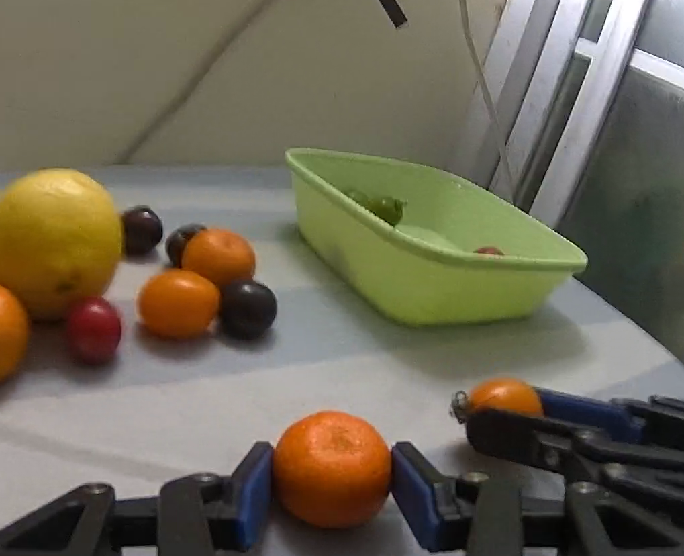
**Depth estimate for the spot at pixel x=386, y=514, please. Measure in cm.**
15.2 cm

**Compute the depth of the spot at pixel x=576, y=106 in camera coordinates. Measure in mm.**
501 mm

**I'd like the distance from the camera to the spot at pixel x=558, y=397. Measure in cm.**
18.2 cm

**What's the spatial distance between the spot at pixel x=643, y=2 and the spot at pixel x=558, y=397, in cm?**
49.1 cm

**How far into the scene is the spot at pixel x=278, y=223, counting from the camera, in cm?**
35.1 cm

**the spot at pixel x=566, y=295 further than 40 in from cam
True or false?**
false

